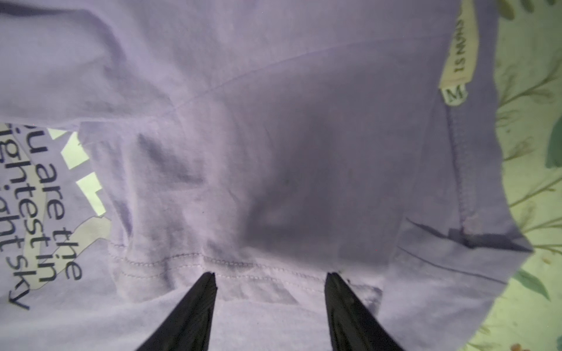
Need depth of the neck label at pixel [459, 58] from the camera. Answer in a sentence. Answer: In this image, the depth of the neck label at pixel [459, 58] is roughly 9.1 centimeters.
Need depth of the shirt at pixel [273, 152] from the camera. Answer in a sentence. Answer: In this image, the depth of the shirt at pixel [273, 152] is roughly 10.7 centimeters.
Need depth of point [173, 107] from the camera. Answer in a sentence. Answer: In this image, the depth of point [173, 107] is roughly 10.3 centimeters.
